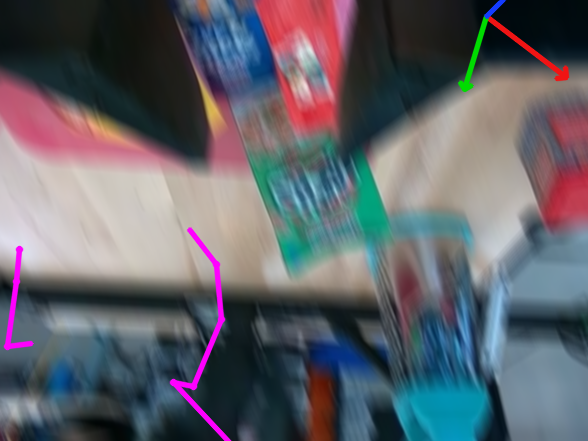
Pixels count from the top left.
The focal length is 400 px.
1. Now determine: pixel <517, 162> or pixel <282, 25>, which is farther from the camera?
pixel <517, 162>
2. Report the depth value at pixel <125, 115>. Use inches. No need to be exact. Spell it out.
three inches
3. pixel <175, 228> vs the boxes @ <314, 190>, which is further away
pixel <175, 228>
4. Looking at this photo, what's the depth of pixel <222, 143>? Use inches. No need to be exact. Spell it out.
eleven inches
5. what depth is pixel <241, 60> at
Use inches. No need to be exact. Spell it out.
ten inches
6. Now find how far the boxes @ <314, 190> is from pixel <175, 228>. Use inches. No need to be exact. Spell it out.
eleven inches
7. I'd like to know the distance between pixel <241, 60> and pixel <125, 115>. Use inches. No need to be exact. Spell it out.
eight inches
